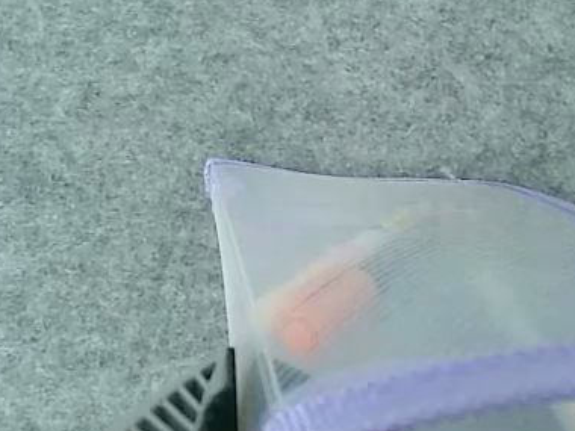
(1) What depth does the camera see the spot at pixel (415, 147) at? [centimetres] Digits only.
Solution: 30.7
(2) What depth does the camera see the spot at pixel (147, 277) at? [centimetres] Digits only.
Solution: 28.6
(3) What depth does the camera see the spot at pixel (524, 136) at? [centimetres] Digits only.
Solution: 30.9
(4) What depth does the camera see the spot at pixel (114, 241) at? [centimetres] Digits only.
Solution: 29.0
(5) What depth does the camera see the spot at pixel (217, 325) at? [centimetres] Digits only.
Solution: 28.0
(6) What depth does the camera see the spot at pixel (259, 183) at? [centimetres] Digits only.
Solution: 29.0
